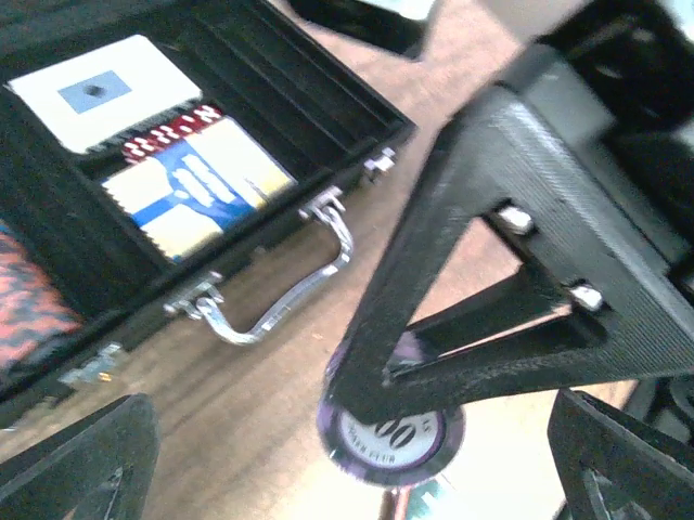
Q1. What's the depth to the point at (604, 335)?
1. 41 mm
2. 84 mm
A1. 2

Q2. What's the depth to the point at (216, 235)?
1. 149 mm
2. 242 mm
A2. 2

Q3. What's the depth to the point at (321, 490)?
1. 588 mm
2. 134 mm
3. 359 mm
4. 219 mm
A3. 4

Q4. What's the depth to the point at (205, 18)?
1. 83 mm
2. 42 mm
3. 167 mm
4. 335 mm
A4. 4

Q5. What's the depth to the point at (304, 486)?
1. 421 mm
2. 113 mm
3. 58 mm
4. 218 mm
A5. 4

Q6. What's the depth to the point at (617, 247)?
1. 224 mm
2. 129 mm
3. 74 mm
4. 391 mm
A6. 3

